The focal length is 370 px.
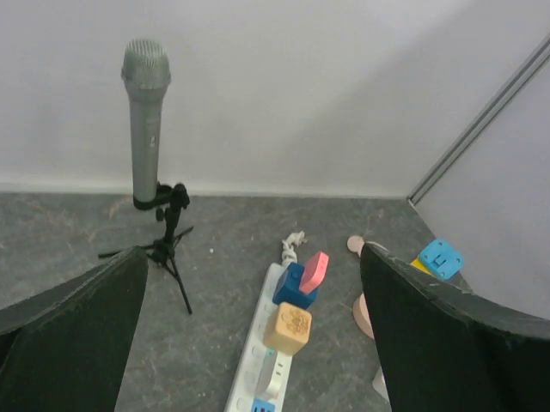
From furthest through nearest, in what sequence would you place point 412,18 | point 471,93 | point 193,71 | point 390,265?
point 471,93 → point 412,18 → point 193,71 → point 390,265

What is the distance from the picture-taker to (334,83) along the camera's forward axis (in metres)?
0.747

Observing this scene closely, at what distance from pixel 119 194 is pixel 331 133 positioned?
0.475 m

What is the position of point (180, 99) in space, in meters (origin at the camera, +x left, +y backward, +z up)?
(0.173, -0.667, 0.193)

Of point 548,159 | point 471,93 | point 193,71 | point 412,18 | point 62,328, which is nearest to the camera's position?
point 62,328

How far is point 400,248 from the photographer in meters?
0.940

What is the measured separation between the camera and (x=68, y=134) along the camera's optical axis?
647 mm

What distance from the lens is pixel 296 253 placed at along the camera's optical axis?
80.8 cm

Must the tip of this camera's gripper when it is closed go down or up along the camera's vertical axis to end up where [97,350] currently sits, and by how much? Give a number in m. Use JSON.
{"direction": "down", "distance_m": 0.021}

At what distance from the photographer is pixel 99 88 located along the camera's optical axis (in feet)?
1.983

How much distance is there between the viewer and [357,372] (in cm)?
66.4

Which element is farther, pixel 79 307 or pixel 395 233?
pixel 395 233

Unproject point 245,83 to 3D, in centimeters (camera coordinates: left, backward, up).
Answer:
(5.5, -68.5, 22.6)

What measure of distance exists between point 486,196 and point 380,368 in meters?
0.533

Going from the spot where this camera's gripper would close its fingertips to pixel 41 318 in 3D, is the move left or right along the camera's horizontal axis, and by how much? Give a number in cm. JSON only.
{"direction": "left", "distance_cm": 4.0}

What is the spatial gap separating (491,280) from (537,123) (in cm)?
38.0

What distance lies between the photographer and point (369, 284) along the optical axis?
138 mm

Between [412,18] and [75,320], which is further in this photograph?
[412,18]

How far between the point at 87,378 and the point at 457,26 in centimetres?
85.1

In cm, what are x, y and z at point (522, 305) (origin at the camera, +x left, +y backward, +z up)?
(-56.4, -86.7, -22.8)

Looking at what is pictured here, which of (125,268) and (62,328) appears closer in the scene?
(62,328)

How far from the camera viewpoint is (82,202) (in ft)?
2.285

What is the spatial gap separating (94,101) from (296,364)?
56.5cm

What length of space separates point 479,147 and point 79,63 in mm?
921

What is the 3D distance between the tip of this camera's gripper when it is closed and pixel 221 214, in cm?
66.5

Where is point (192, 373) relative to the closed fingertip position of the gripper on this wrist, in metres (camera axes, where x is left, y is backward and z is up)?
(0.117, -0.412, -0.238)

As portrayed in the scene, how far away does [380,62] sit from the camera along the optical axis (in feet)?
2.428
